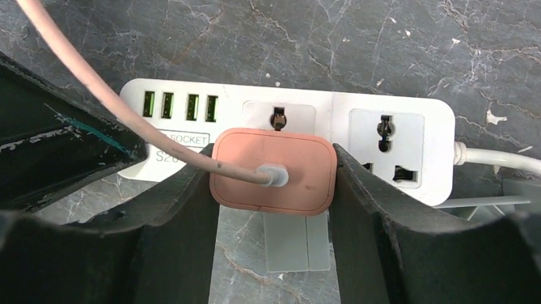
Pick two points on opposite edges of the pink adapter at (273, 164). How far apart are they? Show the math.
Actual size ≈ 2.7 cm
Opposite edges: (269, 212), (277, 132)
Size in the image = √((277 - 269)² + (212 - 132)²) = 80 px
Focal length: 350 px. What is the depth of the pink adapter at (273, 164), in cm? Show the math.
Depth = focal length · actual size / size in the image = 350 · 2.7 / 80 = 11.8 cm
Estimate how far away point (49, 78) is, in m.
0.203
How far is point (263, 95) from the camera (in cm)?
16.4
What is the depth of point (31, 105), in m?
0.124
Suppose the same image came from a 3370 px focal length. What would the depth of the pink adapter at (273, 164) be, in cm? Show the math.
Depth = focal length · actual size / size in the image = 3370 · 2.7 / 80 = 113.7 cm
